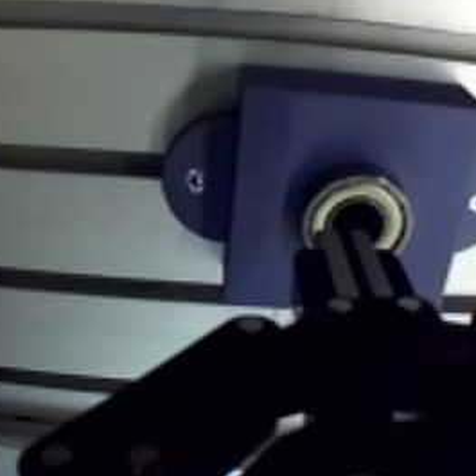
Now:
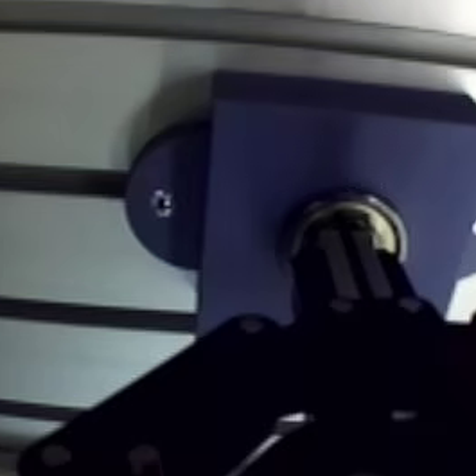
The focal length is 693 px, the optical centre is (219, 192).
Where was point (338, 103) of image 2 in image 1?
[349, 91]
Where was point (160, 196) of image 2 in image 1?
[193, 175]
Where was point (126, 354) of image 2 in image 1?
[158, 325]
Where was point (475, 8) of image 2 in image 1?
[467, 9]
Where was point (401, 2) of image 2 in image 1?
[403, 5]
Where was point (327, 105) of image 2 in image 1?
[340, 92]
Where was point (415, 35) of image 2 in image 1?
[416, 33]
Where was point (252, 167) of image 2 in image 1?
[275, 146]
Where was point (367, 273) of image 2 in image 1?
on the gripper
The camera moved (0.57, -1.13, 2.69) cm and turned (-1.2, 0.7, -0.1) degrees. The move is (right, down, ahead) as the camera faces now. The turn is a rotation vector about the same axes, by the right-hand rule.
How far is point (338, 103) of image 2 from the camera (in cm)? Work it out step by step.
In image 1: (349, 91)
Lens distortion: small
Corrected for the turn = (349, 91) rotated by (1.2, -0.7, 0.1) degrees = (341, 77)
Disparity in y = 77 − 103 = -26 px
Pixels from centre = 77 − 192 = -115 px
Depth = (focal length × move down − pixels from centre × move ahead) ÷ disparity = (693 × (-1.13) − (-115) × 2.69) ÷ (-26) = (-783.09 − (-309.35)) ÷ (-26) = -473.74 ÷ (-26) = 18.2 cm
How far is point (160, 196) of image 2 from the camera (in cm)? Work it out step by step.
In image 1: (193, 175)
Lens distortion: small
Corrected for the turn = (193, 175) rotated by (1.2, -0.7, 0.1) degrees = (185, 160)
Disparity in y = 160 − 196 = -36 px
Pixels from centre = 160 − 192 = -32 px
Depth = (focal length × move down − pixels from centre × move ahead) ÷ disparity = (693 × (-1.13) − (-32) × 2.69) ÷ (-36) = (-783.09 − (-86.08)) ÷ (-36) = -697.01 ÷ (-36) = 19.4 cm
